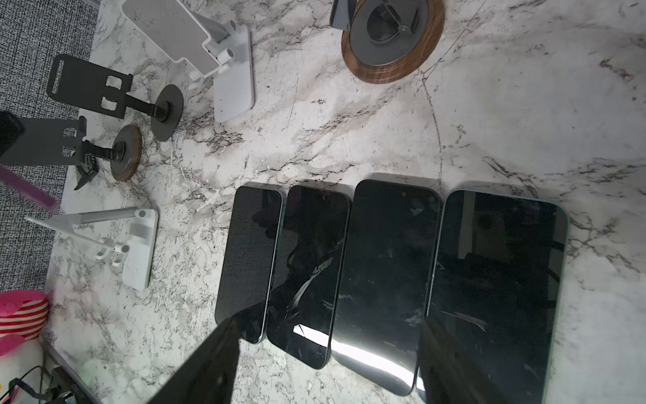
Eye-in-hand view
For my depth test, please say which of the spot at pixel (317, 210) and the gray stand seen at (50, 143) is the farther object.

the gray stand seen at (50, 143)

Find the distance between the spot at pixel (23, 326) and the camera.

about 21 in

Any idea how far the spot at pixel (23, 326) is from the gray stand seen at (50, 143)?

about 15 in

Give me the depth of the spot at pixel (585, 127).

about 6 in

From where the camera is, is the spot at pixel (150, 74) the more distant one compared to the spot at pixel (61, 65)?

yep

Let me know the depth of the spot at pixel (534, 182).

about 7 in

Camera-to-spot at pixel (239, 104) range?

about 13 in

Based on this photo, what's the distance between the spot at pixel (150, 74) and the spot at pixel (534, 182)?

about 22 in

